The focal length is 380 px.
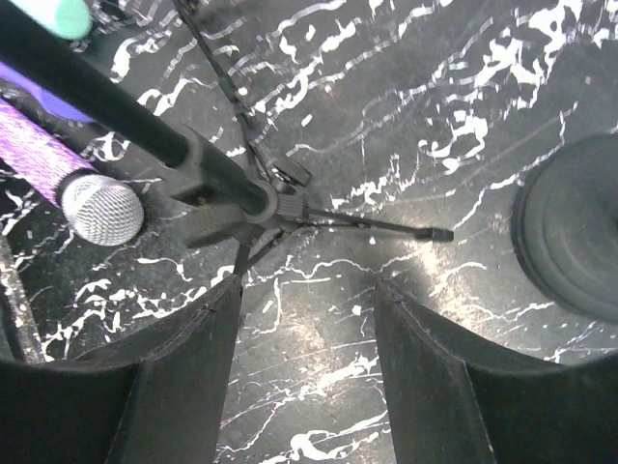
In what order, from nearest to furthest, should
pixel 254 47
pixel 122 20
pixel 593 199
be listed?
pixel 593 199, pixel 254 47, pixel 122 20

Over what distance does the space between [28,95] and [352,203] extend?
1.066 ft

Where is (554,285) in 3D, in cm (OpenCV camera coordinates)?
(14.5, 2.9, 22.2)

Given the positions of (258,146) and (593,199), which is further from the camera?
(258,146)

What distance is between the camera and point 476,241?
24.8cm

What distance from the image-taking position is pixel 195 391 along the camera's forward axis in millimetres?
92

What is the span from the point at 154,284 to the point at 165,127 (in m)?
0.222

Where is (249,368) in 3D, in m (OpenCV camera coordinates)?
(-0.044, 0.097, 0.276)

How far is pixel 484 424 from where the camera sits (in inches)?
2.24

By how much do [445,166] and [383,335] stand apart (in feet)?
0.545

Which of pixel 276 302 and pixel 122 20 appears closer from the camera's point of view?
pixel 276 302

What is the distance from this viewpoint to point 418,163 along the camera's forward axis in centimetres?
26.1

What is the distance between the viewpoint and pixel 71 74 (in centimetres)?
7.9

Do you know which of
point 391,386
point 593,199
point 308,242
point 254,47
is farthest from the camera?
point 254,47

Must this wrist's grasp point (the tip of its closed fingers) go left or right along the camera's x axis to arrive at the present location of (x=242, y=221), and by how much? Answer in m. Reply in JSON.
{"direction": "left", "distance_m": 0.021}

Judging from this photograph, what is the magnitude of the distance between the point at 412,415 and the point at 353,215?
0.608ft

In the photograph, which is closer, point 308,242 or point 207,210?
point 207,210

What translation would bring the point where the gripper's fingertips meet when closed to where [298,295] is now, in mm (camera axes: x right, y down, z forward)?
(-6, 23, 124)

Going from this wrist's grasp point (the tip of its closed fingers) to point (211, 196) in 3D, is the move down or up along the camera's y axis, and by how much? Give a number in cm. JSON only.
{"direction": "up", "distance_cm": 3.3}

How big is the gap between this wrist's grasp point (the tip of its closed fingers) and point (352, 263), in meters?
0.121

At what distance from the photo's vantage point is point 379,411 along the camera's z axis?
25.2cm

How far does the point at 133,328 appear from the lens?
0.302 meters

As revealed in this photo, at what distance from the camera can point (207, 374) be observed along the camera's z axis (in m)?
0.102

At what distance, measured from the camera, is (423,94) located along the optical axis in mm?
265

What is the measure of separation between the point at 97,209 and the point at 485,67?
0.946ft

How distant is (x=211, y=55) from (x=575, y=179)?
0.908 ft

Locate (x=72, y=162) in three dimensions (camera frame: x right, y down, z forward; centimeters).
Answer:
(-18.4, -5.7, 29.1)
